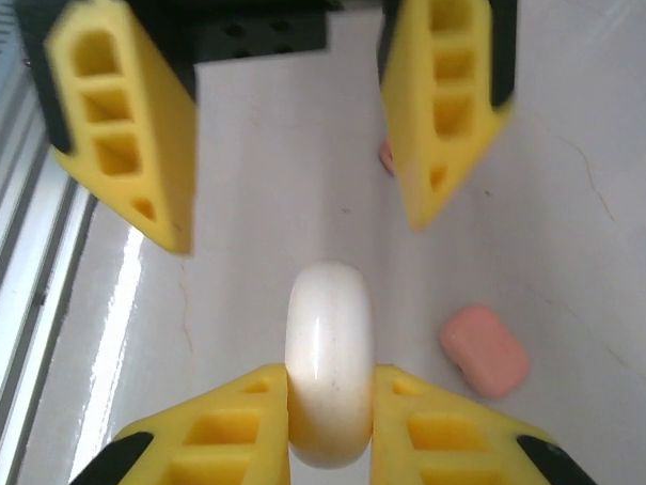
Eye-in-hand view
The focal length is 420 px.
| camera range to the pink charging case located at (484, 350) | 10.9 inches. |
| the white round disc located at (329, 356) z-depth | 3.3 inches. |
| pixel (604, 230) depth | 13.8 inches. |
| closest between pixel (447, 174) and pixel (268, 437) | Pixel (268, 437). |
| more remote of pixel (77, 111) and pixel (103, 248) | Pixel (103, 248). |
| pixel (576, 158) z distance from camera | 14.9 inches. |
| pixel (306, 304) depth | 3.6 inches. |
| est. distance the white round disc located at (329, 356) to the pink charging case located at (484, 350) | 9.0 inches. |
